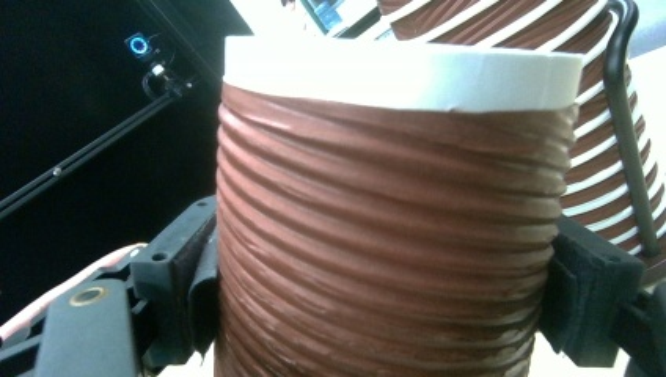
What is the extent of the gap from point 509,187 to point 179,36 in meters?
1.598

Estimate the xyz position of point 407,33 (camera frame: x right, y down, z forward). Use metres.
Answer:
(0.034, -0.070, 0.153)

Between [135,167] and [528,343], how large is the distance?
1436 mm

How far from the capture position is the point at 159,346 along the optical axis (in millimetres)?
68

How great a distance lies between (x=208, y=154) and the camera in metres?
1.461

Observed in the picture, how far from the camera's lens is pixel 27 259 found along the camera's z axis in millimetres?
1084

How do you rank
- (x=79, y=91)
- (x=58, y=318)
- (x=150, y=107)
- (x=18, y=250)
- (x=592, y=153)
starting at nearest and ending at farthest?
(x=58, y=318) < (x=592, y=153) < (x=18, y=250) < (x=79, y=91) < (x=150, y=107)

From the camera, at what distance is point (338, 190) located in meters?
0.052

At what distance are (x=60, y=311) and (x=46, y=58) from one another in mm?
1482

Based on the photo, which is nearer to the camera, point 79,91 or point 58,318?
point 58,318

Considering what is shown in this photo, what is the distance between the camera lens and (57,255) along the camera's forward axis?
112.6 centimetres

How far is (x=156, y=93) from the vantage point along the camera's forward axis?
1362mm

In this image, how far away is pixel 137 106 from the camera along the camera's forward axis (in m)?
1.311

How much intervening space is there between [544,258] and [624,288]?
0.053 ft

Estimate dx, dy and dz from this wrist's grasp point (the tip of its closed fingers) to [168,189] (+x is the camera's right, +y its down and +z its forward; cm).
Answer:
(-65.3, -0.4, 123.1)

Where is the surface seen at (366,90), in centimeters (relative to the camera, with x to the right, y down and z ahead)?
(0.5, -1.4, 4.8)

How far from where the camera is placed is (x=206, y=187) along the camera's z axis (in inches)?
56.62

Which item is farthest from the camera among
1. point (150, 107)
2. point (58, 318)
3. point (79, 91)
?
point (150, 107)

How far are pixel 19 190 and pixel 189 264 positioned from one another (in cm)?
138.7

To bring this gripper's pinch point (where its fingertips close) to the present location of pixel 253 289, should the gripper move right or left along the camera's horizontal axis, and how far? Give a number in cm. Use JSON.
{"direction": "left", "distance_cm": 2.3}

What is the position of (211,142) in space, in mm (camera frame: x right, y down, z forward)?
(-522, -200, 1473)

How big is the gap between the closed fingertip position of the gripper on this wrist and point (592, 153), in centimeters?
11.7

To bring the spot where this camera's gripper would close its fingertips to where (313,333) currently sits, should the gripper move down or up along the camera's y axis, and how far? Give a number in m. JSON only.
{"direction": "down", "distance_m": 0.018}

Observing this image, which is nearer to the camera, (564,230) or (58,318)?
(58,318)

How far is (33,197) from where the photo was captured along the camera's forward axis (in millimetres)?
1086

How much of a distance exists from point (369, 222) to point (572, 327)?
0.174 ft

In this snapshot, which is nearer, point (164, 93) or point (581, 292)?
point (581, 292)
